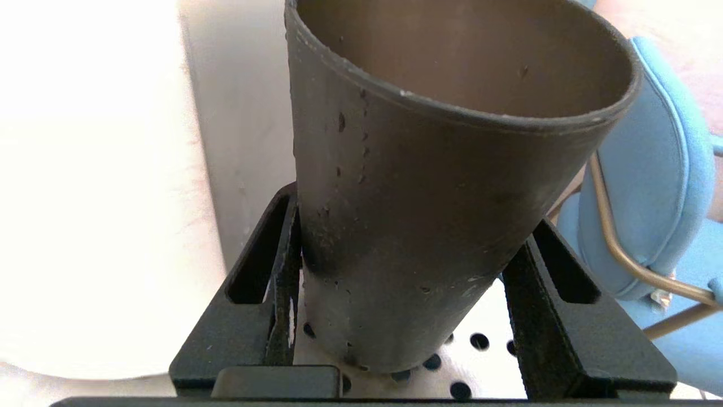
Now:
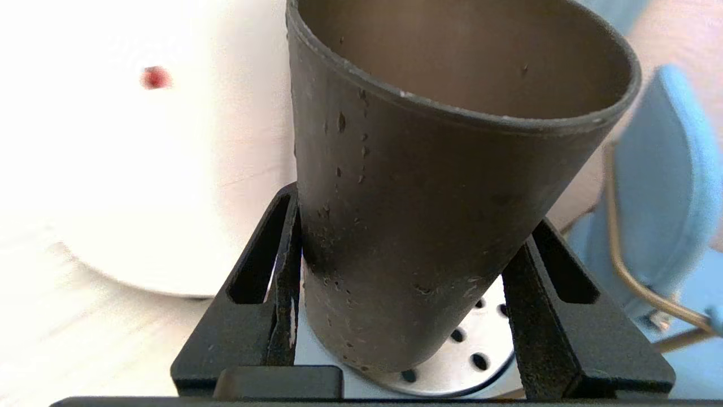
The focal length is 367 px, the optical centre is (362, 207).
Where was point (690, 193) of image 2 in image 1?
[681, 168]
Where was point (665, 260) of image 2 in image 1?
[662, 239]
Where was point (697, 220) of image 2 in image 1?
[691, 194]
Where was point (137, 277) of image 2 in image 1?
[58, 362]
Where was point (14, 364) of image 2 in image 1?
out of view
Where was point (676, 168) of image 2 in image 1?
[662, 142]
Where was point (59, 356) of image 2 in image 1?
out of view
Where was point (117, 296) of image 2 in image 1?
[44, 382]
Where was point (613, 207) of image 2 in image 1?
[601, 188]
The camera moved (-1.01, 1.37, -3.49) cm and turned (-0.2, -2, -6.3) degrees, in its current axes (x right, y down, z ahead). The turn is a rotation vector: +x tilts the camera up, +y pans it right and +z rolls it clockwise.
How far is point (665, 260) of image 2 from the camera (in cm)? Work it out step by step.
In image 1: (662, 239)
Lens distortion: small
Without the rotation = (662, 239) rotated by (0.2, 2, 6.3) degrees = (678, 273)
Disparity in x = 678 - 665 = 13 px
Pixels from centre = 678 - 362 = 316 px
Depth = (focal length * move right - pixels from centre * move ahead) / disparity = (367 * (-1.01) - 316 * (-3.49)) / 13 = (-370.67 - (-1102.84)) / 13 = 732.17 / 13 = 56.3 cm
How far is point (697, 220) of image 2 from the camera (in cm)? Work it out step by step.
In image 1: (691, 194)
Lens distortion: small
Without the rotation = (691, 194) rotated by (0.2, 2, 6.3) degrees = (714, 230)
Disparity in x = 714 - 697 = 17 px
Pixels from centre = 714 - 362 = 352 px
Depth = (focal length * move right - pixels from centre * move ahead) / disparity = (367 * (-1.01) - 352 * (-3.49)) / 17 = (-370.67 - (-1228.48)) / 17 = 857.81 / 17 = 50.5 cm
